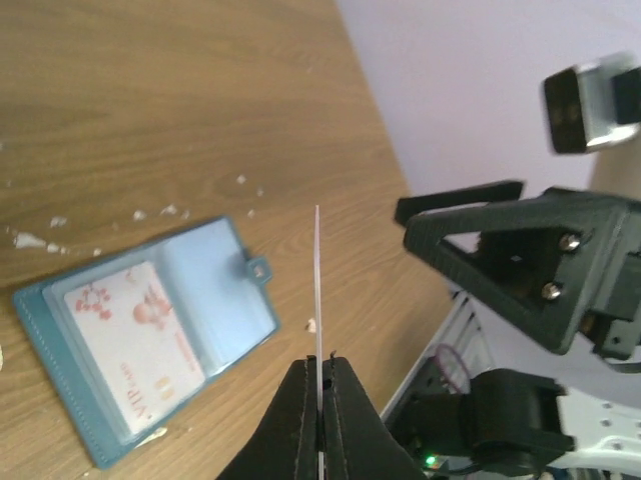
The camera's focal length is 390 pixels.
How far is the card at pixel 123,314 from where the fingertips are? I estimate 17.2 cm.
